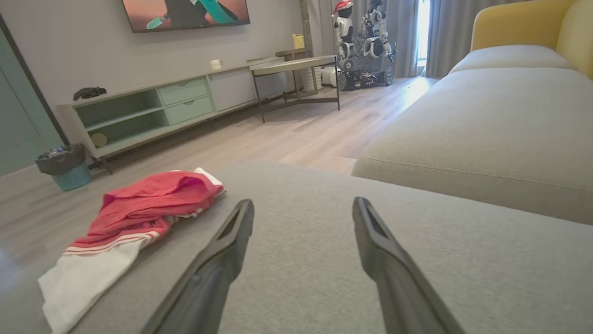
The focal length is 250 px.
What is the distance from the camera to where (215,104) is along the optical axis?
226.2 cm

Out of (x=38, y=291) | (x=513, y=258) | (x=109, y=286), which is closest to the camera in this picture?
(x=513, y=258)

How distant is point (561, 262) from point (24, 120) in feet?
11.082

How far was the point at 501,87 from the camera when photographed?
2.537 ft

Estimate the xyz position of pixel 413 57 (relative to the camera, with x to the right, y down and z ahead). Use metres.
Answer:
(1.512, -1.412, 3.244)

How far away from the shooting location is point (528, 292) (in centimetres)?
16.9

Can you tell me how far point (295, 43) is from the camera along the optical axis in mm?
3020

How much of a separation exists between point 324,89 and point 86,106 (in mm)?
2670

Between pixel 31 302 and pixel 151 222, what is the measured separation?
0.534ft

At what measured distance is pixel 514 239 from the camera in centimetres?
22.3

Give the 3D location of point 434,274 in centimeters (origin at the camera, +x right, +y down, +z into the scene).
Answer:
(11.6, 9.1, 19.8)

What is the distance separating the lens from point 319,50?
3.731 meters

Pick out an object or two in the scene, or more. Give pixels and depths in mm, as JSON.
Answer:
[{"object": "garment", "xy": [130, 221], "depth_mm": 321}, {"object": "side table", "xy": [294, 66], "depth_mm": 2022}, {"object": "low cabinet", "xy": [145, 111], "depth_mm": 1851}]

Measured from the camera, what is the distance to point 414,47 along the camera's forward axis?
3.198 metres

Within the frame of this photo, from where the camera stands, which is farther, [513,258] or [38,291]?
[38,291]

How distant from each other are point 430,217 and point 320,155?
1186 mm

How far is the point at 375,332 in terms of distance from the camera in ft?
0.533

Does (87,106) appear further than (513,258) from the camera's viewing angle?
Yes
